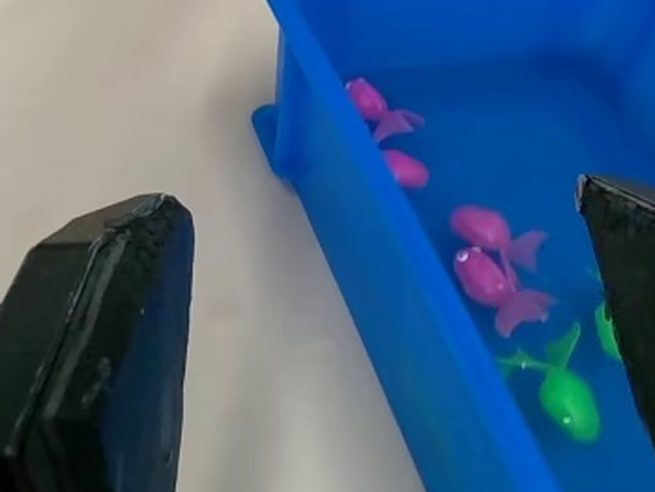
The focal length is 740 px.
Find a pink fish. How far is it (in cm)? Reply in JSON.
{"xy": [487, 283], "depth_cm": 26.8}
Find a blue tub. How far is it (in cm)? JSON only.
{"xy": [553, 64], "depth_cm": 36.8}
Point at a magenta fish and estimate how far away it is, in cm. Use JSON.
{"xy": [392, 120], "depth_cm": 32.3}
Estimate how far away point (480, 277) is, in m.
0.269
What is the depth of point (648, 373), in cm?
8.1
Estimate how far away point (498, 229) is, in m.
0.283
